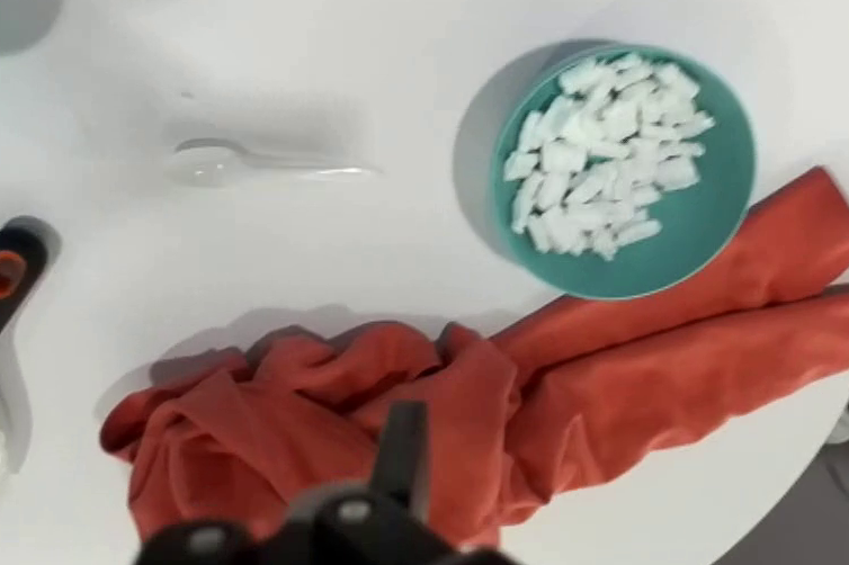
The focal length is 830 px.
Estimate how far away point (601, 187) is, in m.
0.57
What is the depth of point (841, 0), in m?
0.54
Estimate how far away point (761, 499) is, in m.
0.79
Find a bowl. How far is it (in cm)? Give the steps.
Location: (720, 177)
Endpoints: (494, 241), (740, 102)
Apparent size = sqrt((740 - 494)**2 + (241 - 102)**2) = 283 px
True size ~ 18.4 cm
Distance from the camera = focal length * true size / apparent size = 830 * 18.4 / 283 = 54.0 cm
